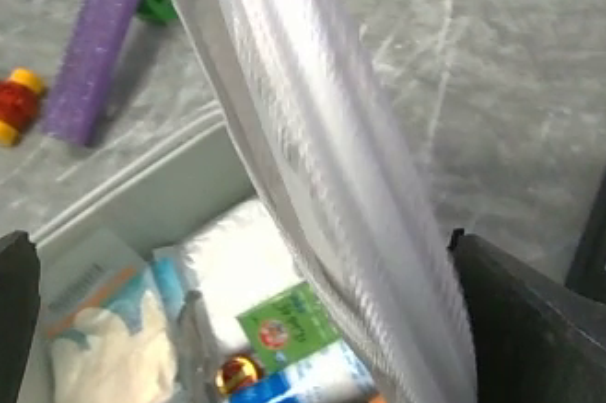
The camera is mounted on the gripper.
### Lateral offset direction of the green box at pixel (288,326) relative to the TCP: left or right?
right

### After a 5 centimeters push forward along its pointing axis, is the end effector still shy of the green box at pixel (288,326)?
yes

